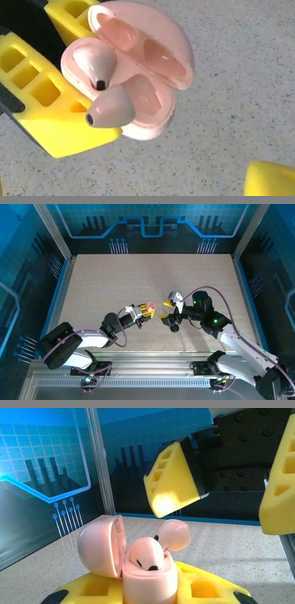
(1) I need the distance from the fingertips to the case at (153,78). Use a full sentence.
Solution: From the end effector fingertips to the case at (153,78) it is 4.2 centimetres.
